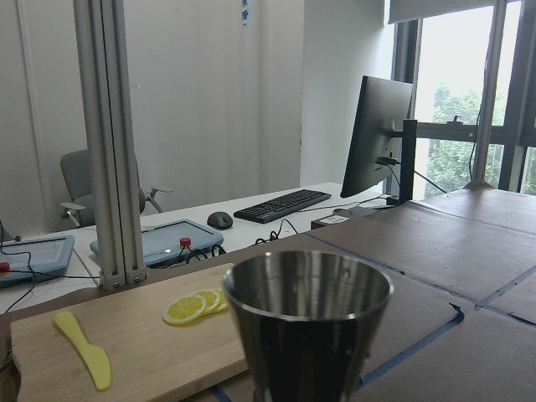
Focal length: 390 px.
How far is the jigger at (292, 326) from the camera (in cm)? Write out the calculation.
True span ≈ 4.5 cm
Endpoints: (237, 326), (377, 326)
Span in pixels = 377 − 237 = 140 px
Distance = focal length × true span ÷ span in pixels = 390 × 4.5 ÷ 140 = 12.5 cm
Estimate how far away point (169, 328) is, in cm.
48.5
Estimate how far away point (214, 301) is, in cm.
53.0
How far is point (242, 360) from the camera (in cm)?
42.7
